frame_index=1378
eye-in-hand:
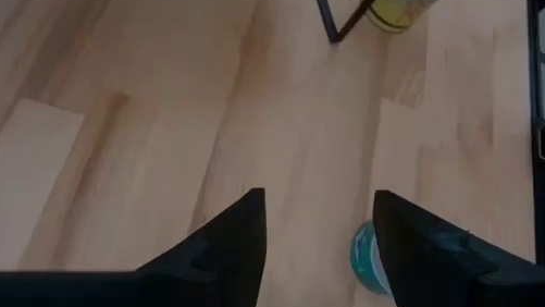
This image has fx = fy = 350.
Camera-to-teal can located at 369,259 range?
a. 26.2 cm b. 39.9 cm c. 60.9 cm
a.
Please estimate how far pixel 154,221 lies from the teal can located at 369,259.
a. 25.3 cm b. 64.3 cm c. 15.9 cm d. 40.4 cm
c.
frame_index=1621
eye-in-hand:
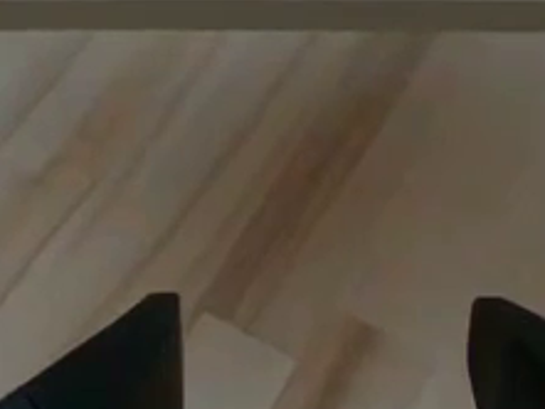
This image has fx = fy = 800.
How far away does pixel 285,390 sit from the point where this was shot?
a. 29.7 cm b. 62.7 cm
a.
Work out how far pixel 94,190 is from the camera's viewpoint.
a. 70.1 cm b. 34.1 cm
b.
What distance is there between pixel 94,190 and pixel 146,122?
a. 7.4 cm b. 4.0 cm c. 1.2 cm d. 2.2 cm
b.
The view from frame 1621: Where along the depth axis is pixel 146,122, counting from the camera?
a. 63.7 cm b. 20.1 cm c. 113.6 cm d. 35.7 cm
d.
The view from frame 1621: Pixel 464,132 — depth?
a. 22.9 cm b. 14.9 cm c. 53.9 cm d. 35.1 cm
d.
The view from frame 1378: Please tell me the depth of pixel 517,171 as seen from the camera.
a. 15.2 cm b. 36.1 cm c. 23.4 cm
b.
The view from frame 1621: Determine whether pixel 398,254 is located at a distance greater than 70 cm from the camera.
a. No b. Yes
a.
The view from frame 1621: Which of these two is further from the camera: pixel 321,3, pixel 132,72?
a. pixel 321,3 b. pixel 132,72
b.
